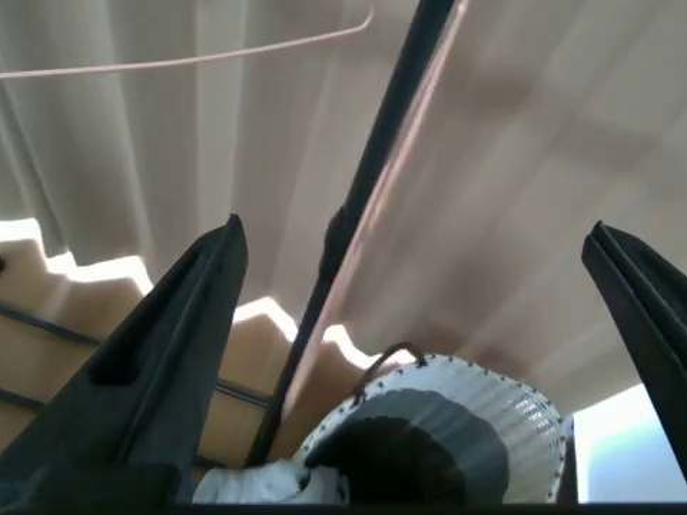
Measured from the camera, the point at (12,89) is 781 mm away.
From the lens, the point at (201,112) is about 768 mm away.
Between the point at (88,49) and the point at (216,110), the distance is 191 mm.
Measured from the camera, the point at (216,110) is 762 mm away.
From the viewpoint of this photo, the point at (531,33) is 579 mm away.
The actual distance between the point at (201,112) and the point at (621,382) is close to 1036 mm.
Depth-wise, of the point at (590,406) and the point at (88,49), the nearer is the point at (88,49).
The point at (621,382) sits 1002 mm from the camera.
